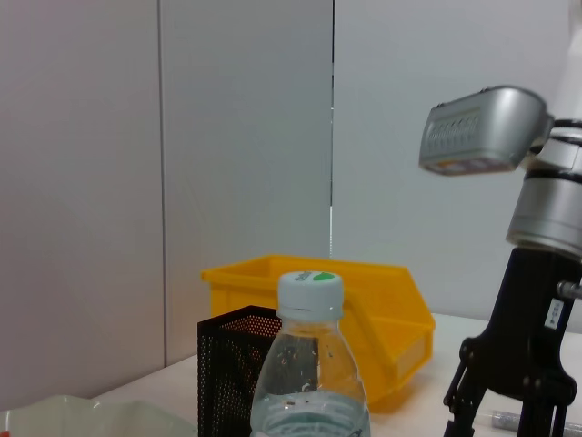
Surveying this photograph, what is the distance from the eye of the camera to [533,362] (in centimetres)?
32.3

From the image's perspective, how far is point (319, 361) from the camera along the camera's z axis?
254mm

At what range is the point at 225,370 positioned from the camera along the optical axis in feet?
1.384

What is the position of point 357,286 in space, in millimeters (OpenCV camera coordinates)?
(84, 75, 635)

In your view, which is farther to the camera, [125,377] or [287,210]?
[287,210]

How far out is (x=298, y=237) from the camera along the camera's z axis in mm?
873

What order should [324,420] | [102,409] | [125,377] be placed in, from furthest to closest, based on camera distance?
[125,377]
[102,409]
[324,420]

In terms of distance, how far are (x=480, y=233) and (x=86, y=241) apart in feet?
1.903

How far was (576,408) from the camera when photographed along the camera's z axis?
53.7 centimetres

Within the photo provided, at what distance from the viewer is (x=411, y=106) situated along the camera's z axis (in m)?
0.875

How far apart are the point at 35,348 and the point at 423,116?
63.5 cm

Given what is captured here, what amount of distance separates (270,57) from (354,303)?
1.383ft

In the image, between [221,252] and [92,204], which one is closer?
[92,204]

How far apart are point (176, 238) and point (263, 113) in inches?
9.19

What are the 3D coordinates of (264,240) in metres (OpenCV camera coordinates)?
(-0.030, 0.029, 0.796)

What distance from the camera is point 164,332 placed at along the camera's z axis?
2.107 feet

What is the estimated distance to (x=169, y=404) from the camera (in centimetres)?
54.5

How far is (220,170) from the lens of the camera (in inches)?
27.79

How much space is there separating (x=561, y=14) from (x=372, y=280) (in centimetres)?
47.2

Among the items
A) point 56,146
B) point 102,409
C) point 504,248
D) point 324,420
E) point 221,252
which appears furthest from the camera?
point 504,248

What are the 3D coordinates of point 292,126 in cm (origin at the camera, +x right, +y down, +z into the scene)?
(1.1, -14.4, 83.8)

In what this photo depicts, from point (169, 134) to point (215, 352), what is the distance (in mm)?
297
